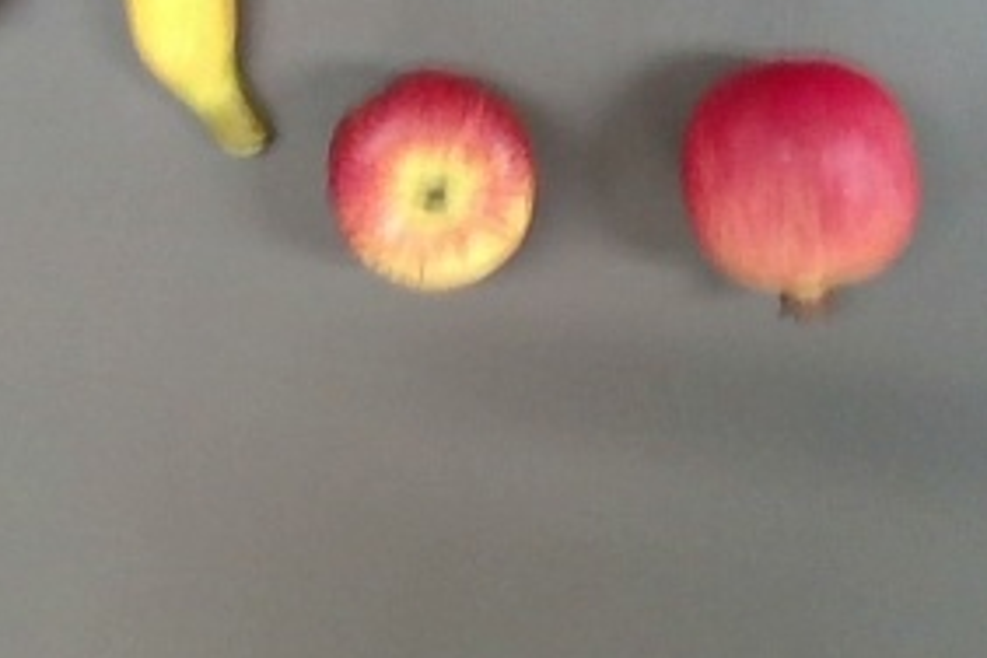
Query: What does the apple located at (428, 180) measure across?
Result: That'd be about 65 mm.
